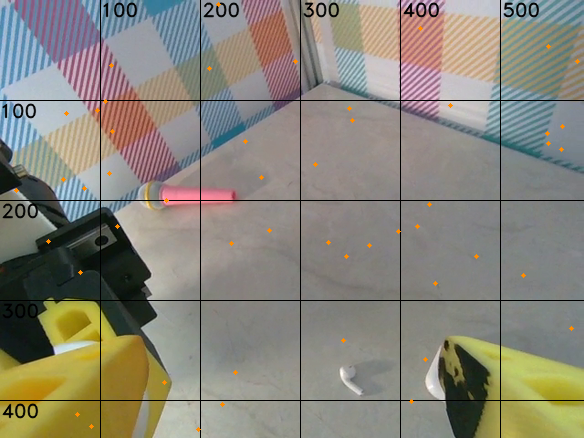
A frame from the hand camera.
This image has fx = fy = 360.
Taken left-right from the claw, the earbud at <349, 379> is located 2.4 inches to the right.
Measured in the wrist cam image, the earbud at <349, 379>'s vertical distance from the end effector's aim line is 9.1 inches down.
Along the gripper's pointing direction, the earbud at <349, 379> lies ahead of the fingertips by 7.3 inches.
